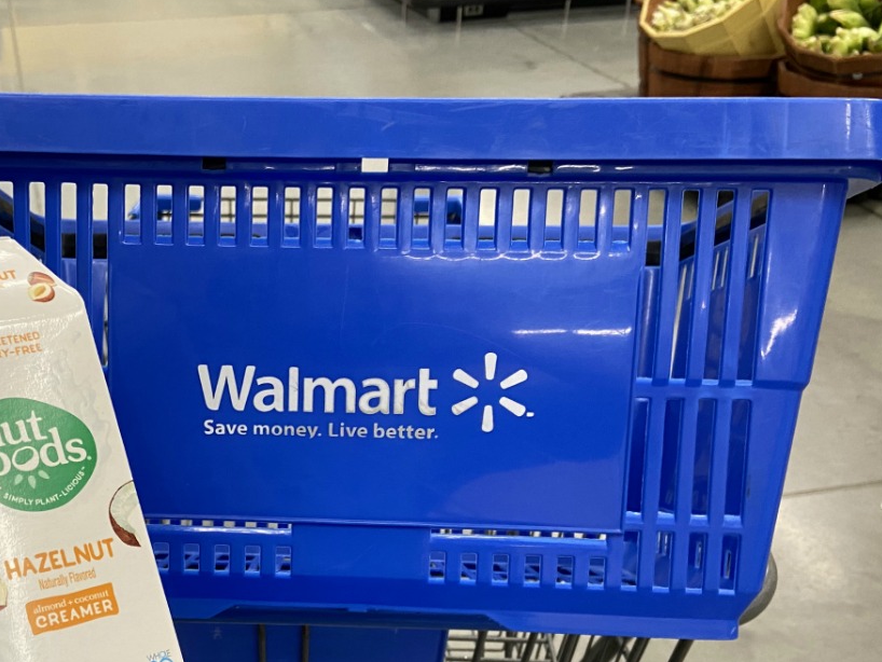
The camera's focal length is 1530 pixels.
Please compute the straight-line distance between the walmart logo at (358, 391) and the blue shopping basket at (432, 333).
a) 4cm
b) 1cm
c) 2cm
d) 9cm
Answer: a
Looking at this photo, what's the depth of the blue shopping basket at (432, 333)?
a) 22cm
b) 46cm
c) 68cm
d) 32cm
Answer: c
Let me know the depth of the walmart logo at (358, 391).
a) 68cm
b) 38cm
Answer: a
What is the depth value of the surface at (109, 303)?
a) 18cm
b) 35cm
c) 9cm
d) 69cm
Answer: d
Depth estimate for the surface at (588, 597), please.
a) 260cm
b) 70cm
c) 135cm
Answer: b
Estimate the camera's range to the surface at (16, 333).
a) 62cm
b) 120cm
Answer: a
Find the depth of the surface at (793, 126).
a) 105cm
b) 174cm
c) 64cm
Answer: c
